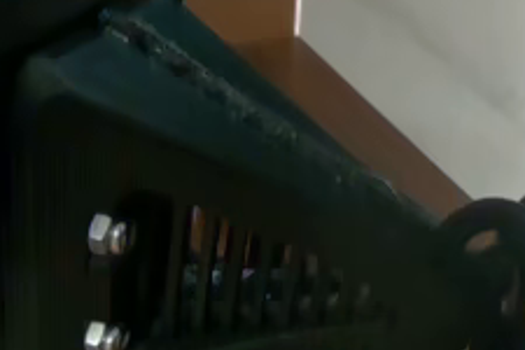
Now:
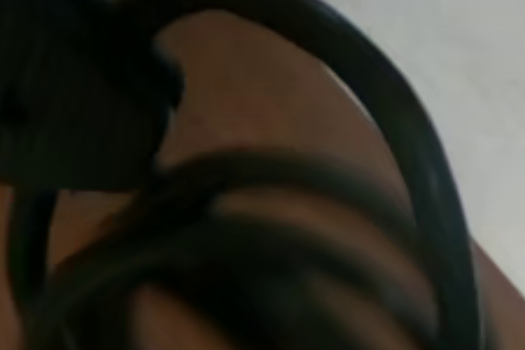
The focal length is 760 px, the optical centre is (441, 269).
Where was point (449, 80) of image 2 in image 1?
out of view
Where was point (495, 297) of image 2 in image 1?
out of view
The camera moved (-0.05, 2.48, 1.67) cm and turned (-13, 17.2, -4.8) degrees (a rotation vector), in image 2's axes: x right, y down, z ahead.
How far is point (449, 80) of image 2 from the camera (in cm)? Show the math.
Match in image 1: out of view, so can't triangulate
Depth ≈ 64.7 cm
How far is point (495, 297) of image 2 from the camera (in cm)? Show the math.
Match in image 1: out of view, so can't triangulate
Depth ≈ 66.7 cm
